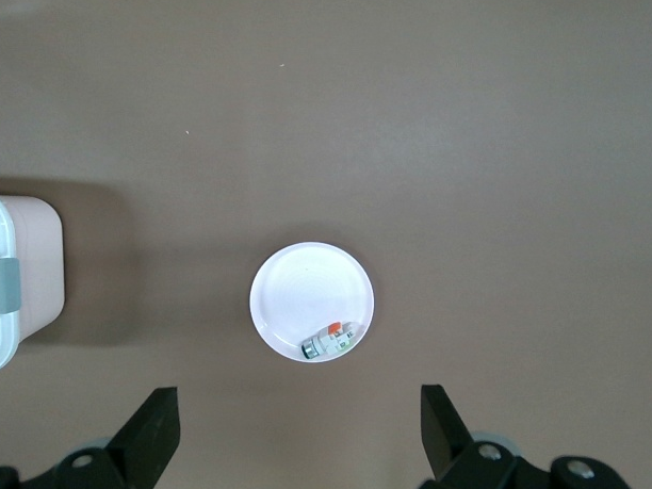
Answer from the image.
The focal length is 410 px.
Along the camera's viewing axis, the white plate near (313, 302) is 62.8 centimetres out.
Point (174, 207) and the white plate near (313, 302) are 25.3 centimetres apart.
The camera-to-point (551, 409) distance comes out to 64.9 centimetres.
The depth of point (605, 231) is 60.9 centimetres.
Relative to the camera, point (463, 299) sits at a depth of 62.8 centimetres.
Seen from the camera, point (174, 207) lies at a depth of 61.7 centimetres.
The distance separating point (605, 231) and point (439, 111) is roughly 30.8 centimetres.
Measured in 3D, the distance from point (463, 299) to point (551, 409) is 23.2 centimetres.
